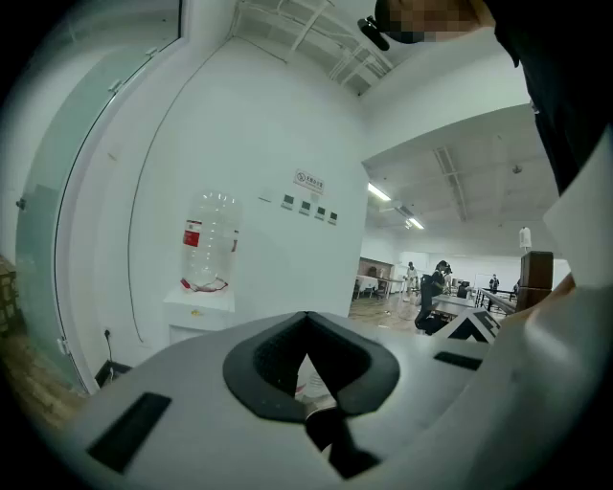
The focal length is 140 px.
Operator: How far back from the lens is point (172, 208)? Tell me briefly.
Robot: The estimated depth of point (172, 208) from the camera is 61 cm.
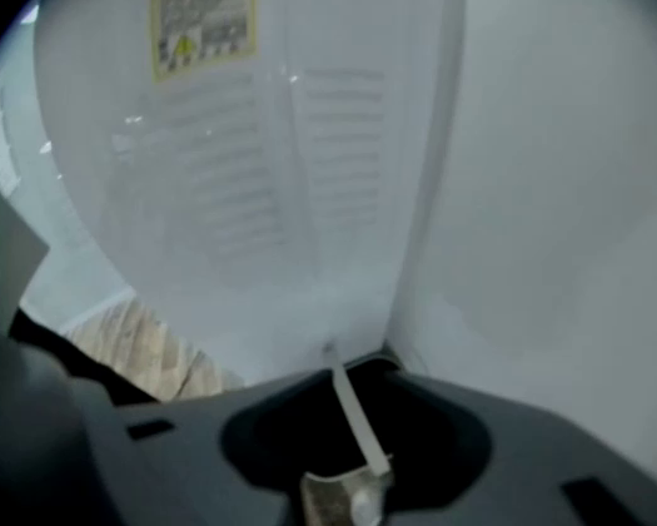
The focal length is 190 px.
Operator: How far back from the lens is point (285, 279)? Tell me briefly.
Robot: The estimated depth of point (285, 279) from the camera is 17 cm.
